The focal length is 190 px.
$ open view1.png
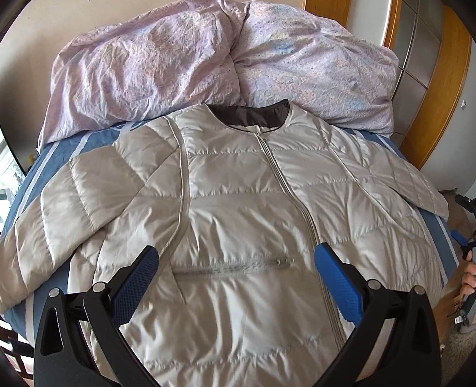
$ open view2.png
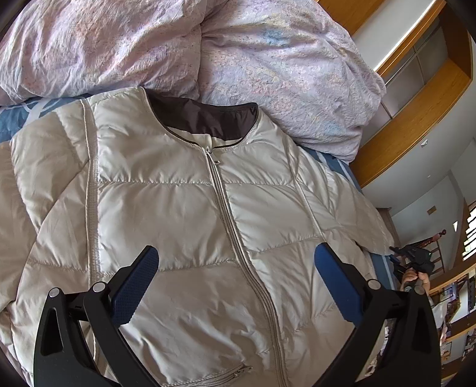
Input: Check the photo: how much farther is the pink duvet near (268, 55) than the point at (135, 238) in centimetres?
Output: 15.2 centimetres
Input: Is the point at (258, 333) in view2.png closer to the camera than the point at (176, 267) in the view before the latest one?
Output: yep
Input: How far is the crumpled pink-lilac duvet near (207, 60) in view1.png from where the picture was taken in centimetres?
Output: 34.8 centimetres
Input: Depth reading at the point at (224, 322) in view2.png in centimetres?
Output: 12.6 centimetres
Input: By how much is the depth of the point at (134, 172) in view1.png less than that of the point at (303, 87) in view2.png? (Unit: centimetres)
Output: 5.5 centimetres
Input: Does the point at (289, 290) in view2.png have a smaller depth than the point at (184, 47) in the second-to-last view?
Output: yep
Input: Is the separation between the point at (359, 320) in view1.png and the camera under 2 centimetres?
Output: nope
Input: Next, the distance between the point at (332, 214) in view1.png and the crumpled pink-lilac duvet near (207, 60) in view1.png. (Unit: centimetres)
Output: 40.3 centimetres
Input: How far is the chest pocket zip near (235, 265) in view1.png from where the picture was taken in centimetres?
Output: 18.2 centimetres
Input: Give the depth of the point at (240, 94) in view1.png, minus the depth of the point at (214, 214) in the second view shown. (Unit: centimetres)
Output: 21.0 centimetres
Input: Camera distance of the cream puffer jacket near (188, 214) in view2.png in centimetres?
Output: 18.9 centimetres
